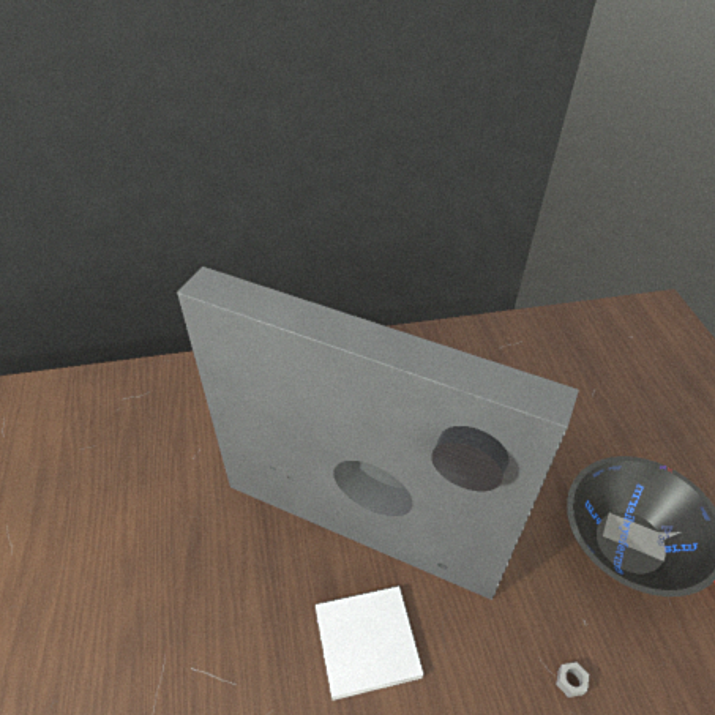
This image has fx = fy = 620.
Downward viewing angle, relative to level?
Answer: about 47°
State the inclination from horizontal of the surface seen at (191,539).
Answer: about 0°
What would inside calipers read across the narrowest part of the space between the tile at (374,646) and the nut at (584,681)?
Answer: about 80 mm
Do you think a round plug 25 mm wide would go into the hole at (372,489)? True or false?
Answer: true
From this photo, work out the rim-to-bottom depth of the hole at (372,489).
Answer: about 22 mm
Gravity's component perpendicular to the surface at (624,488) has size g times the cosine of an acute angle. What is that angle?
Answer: about 50°
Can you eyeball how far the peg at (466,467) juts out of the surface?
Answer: about 11 mm
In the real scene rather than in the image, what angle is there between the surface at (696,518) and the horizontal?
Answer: about 52°
